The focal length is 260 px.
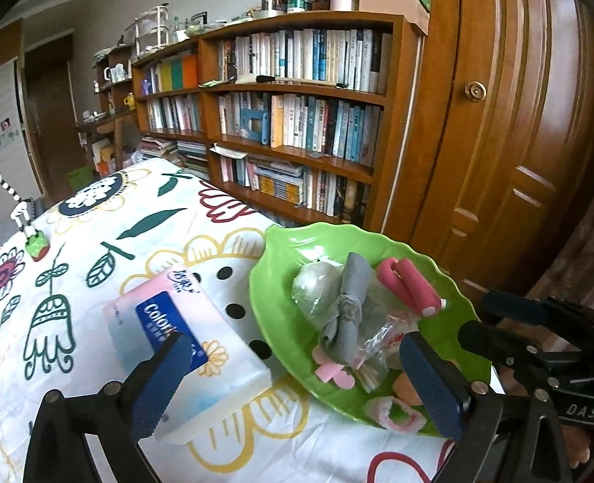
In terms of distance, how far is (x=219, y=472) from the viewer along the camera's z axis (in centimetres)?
11.9

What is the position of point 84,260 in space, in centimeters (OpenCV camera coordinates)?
(-29.2, 1.9, 26.0)

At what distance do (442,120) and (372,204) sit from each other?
39.8 cm

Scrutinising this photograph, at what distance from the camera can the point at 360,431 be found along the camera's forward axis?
0.151 metres

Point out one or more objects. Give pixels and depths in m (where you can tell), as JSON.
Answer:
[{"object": "tall wooden bookcase", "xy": [296, 134], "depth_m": 0.901}, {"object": "bent pink foam roller", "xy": [410, 285], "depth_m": 0.191}, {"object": "pink-and-blue tissue pack", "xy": [201, 320], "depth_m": 0.166}, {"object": "white flowered cloth", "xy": [89, 237], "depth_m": 0.294}, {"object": "wooden door", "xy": [523, 134]}, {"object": "rolled grey cloth", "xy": [350, 299], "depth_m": 0.180}]

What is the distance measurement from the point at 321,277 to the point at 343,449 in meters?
0.144

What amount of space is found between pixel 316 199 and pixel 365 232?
774 mm

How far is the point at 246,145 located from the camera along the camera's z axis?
969mm

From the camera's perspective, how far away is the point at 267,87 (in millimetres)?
781

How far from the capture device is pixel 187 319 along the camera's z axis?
16.4 centimetres

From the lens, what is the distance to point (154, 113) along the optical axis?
1311 millimetres

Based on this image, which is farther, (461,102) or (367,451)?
(461,102)

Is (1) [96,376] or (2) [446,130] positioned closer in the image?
(1) [96,376]

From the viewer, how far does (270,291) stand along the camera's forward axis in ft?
0.712

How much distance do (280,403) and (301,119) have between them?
35.16 inches

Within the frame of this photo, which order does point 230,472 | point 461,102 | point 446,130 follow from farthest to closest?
point 446,130, point 461,102, point 230,472

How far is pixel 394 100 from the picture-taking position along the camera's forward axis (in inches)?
22.59

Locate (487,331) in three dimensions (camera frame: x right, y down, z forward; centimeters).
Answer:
(10.8, 4.8, 10.8)
